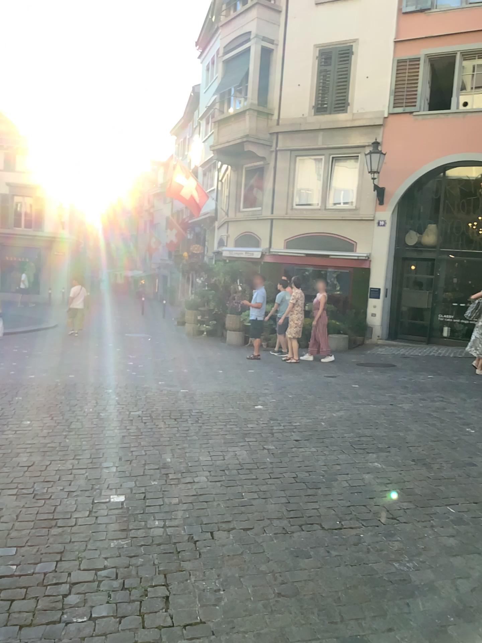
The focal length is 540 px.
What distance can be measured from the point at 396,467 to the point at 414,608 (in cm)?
198

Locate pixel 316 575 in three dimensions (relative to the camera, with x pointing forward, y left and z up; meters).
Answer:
(2.56, -0.36, -1.24)

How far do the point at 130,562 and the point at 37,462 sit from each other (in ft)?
5.55

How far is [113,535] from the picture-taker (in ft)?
9.59

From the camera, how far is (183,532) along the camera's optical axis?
2.98 meters

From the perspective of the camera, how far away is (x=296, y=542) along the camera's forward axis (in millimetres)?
2896

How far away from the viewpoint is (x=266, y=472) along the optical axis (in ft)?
13.1

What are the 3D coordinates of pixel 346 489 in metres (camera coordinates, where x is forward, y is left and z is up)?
(3.71, -0.73, -1.21)

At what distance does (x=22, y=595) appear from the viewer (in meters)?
2.34

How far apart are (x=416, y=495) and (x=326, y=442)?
123cm

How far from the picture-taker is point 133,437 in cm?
470

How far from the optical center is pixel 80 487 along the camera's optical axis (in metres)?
3.58

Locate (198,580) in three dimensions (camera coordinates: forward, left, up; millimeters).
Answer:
(2492, 193, -1230)

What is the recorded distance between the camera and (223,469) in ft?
13.2

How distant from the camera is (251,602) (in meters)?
2.32
